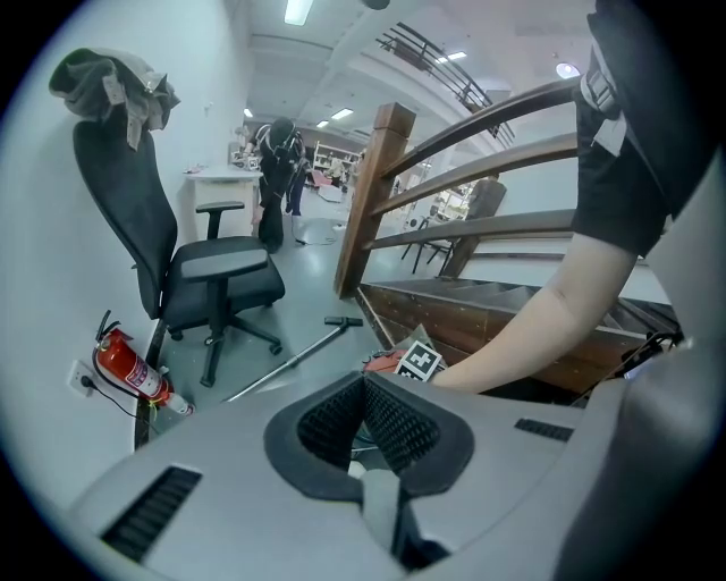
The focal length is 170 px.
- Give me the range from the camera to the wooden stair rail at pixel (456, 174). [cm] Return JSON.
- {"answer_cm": 48.9}
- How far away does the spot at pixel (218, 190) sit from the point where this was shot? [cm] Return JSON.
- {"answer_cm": 80.4}
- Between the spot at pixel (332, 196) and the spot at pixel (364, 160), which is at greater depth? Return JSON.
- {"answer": "spot at pixel (332, 196)"}
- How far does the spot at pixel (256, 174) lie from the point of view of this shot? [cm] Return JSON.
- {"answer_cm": 95.4}
